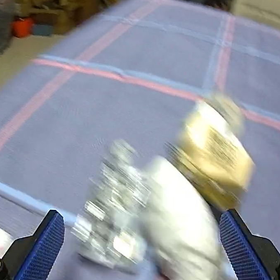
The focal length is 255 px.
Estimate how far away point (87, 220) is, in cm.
14.2
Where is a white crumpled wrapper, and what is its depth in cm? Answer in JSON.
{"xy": [184, 238], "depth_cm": 12.0}
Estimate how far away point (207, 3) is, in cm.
271.8
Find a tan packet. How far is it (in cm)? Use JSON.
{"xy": [217, 155], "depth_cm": 15.3}
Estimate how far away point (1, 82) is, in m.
1.53
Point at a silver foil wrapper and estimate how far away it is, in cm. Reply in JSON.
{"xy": [113, 217], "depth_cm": 14.2}
